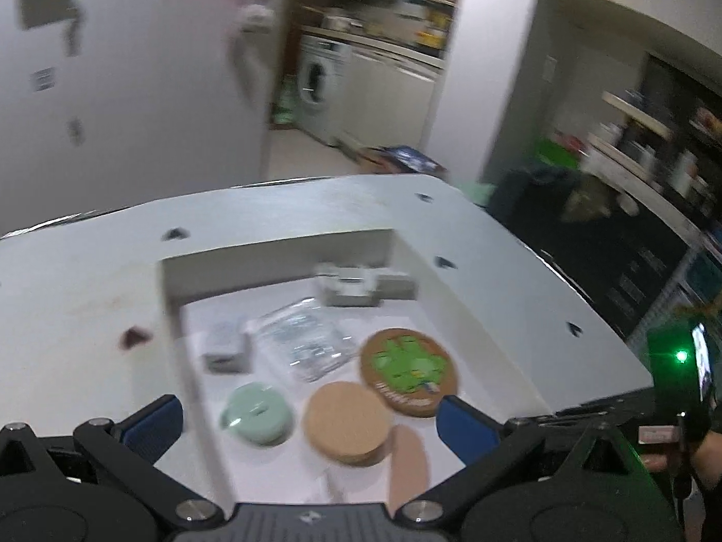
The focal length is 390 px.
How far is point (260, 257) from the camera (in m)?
0.390
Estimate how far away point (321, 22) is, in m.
2.364
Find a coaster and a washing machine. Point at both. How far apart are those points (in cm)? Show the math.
Coaster: pixel (348, 422), depth ≈ 28.2 cm
Washing machine: pixel (323, 62), depth ≈ 242.0 cm
Difference in the image plane ≈ 191.0 cm
Depth difference = 242.0 - 28.2 = 213.8 cm
Straight-line distance = √(difference in the image plane² + depth difference²) = √(191.0² + 213.8²) = 286.7 cm
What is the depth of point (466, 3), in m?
1.292
